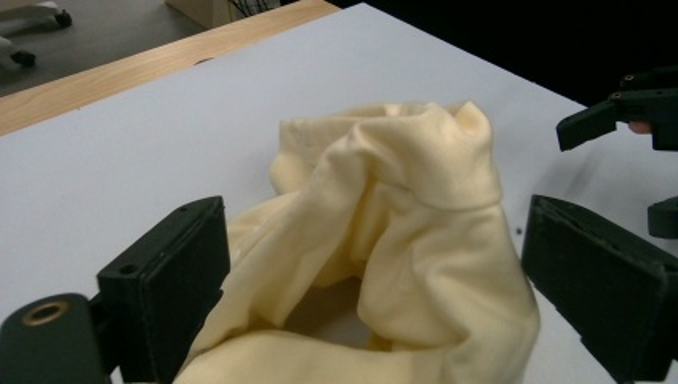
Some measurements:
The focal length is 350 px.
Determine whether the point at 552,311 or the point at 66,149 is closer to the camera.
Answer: The point at 552,311.
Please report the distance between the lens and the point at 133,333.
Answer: 0.061 meters.
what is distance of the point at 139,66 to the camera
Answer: 0.397 meters.
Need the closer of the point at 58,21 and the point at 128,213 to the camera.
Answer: The point at 128,213.
